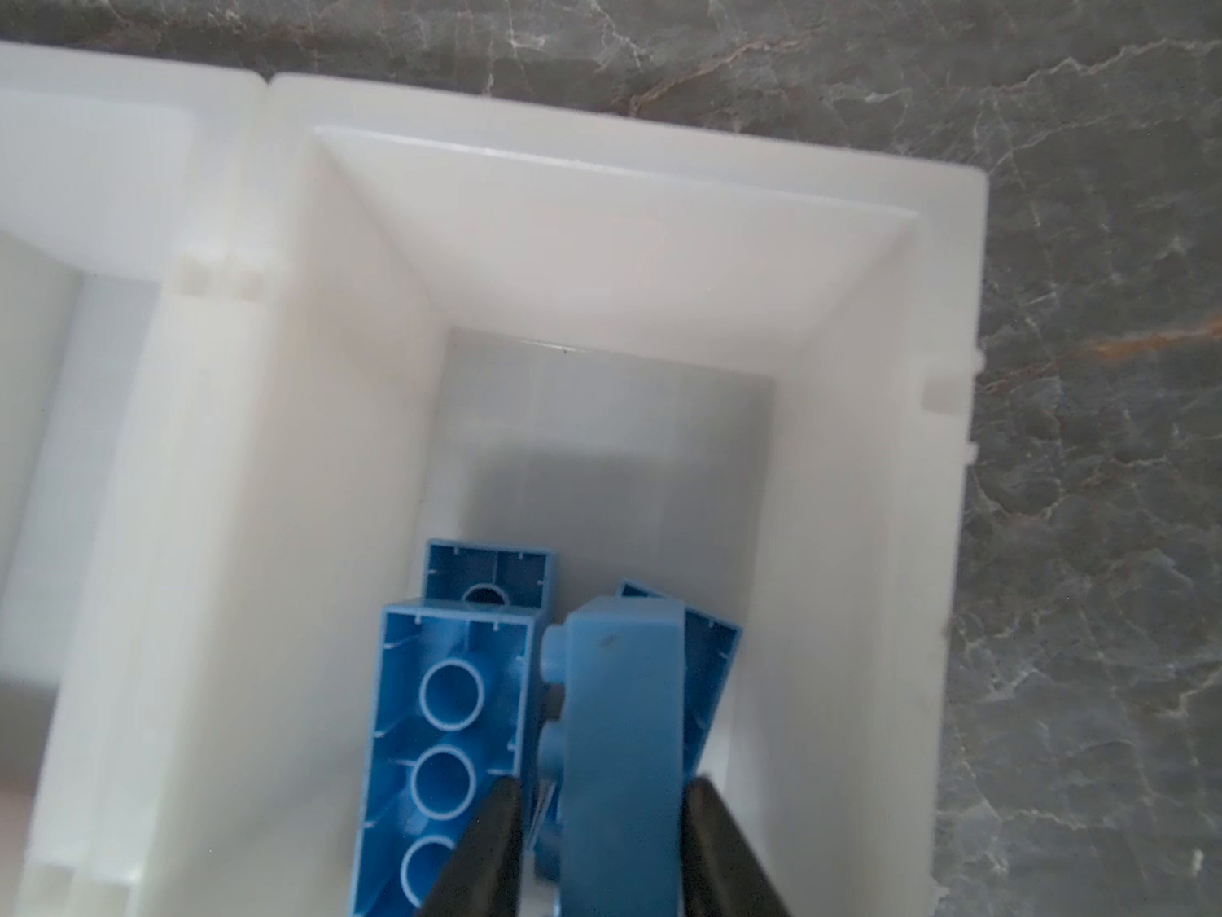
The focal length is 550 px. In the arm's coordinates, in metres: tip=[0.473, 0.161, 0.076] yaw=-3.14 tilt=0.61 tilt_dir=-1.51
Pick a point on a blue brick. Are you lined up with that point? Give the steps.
Blue brick: at (617, 745)
Where the gripper would land if it went straight down: (600, 801)
Gap right in the image ~ 0.003 m
Gap up in the image ~ 0.013 m
Image right, in the arm's axes = (cos(yaw), sin(yaw)) = (cos(-3.14), sin(-3.14)) = (-1.000, -0.002)
Image up, in the arm's axes = (-sin(yaw), cos(yaw)) = (0.002, -1.000)
Move = gap right * image right + gap up * image up = 0.003 * (-1.000, -0.002) + 0.013 * (0.002, -1.000) = (-0.003, -0.013) m
Target = tip + move = (0.473, 0.161) + (-0.003, -0.013) = (0.470, 0.148) m
Length of the move = sqrt((-0.003)**2 + (-0.013)**2) = 0.013 m
Lined up (within 0.02 m)? 0.013 < 0.02, so yes
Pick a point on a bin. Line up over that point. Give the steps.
Bin: at (617, 195)
Where the gripper would land if it went straight down: (600, 801)
Gap right in the image ~ 0.003 m
Gap up in the image ~ 0.099 m
Image right, in the arm's axes = (cos(yaw), sin(yaw)) = (cos(-3.14), sin(-3.14)) = (-1.000, -0.002)
Image up, in the arm's axes = (-sin(yaw), cos(yaw)) = (0.002, -1.000)
Move = gap right * image right + gap up * image up = 0.003 * (-1.000, -0.002) + 0.099 * (0.002, -1.000) = (-0.003, -0.099) m
Target = tip + move = (0.473, 0.161) + (-0.003, -0.099) = (0.470, 0.062) m
Length of the move = sqrt((-0.003)**2 + (-0.099)**2) = 0.099 m
Already lined up (within 0.02 m)? 0.099 >= 0.02, so no
